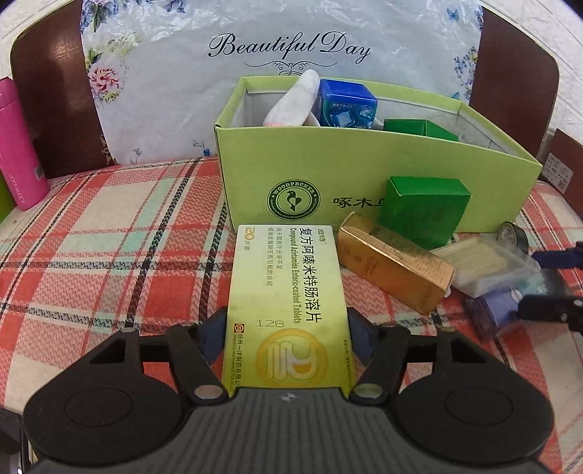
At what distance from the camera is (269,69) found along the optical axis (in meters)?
0.236

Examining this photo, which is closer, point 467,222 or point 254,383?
point 254,383

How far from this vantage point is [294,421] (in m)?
0.051

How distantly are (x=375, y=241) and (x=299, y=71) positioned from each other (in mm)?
200

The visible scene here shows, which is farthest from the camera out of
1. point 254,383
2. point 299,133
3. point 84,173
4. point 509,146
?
point 84,173

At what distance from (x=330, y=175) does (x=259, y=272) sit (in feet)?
0.240

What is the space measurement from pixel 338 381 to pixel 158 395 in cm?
7.9

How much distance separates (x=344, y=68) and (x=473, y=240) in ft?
0.693

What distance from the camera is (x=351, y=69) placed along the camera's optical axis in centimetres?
23.6

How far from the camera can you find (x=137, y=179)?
0.834ft

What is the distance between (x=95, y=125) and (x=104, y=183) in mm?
82

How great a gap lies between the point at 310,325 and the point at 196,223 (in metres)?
0.127

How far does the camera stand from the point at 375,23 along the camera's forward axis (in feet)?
0.646

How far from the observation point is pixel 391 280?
160mm

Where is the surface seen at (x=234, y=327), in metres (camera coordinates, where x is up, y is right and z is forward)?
(-0.038, -0.025, 0.122)

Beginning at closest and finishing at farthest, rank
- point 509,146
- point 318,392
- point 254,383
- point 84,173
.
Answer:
point 318,392
point 254,383
point 509,146
point 84,173

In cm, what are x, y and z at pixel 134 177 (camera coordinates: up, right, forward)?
(7.7, -17.1, 25.8)

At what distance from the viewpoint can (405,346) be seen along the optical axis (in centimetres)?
8.0

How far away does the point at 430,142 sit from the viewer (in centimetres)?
14.2

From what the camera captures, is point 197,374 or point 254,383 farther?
point 254,383

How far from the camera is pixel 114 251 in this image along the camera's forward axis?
18.2cm

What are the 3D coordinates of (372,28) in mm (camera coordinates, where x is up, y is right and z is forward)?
(225, 87, 202)

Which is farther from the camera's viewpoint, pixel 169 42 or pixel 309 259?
pixel 169 42
